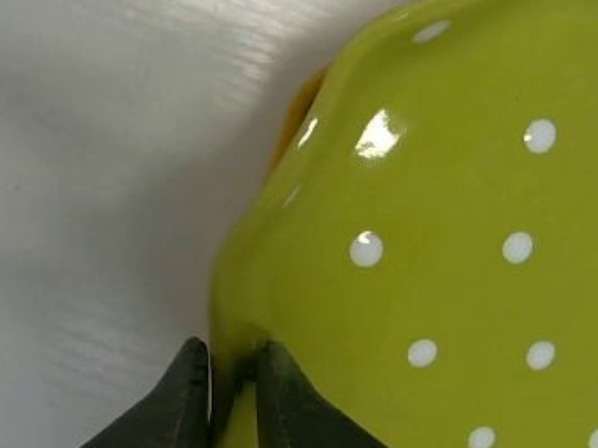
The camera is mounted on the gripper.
Is the yellow-green plate @ (536, 232) less than 30 cm out from the lens?
Options: Yes | No
-> Yes
If I drew a straight line from the surface at (590, 175) to the yellow-green plate @ (536, 232), how long would it be?
Options: 3.6 cm | 2.0 cm
-> 2.0 cm
Estimate the camera's range to the orange-yellow plate @ (288, 123).
Options: 16.7 cm | 8.4 cm
-> 16.7 cm
If you measured straight from the surface at (442, 284) to the orange-yellow plate @ (288, 123) with a ruler, what would you get?
Options: 9.0 cm | 5.8 cm
-> 5.8 cm
What depth would a depth sensor at the camera report for the surface at (489, 150)?
Options: 26.8 cm | 10.9 cm | 17.1 cm
-> 17.1 cm
Estimate the true distance between the surface at (466, 247) and the surface at (140, 62).
Options: 9.5 cm | 14.8 cm
-> 9.5 cm
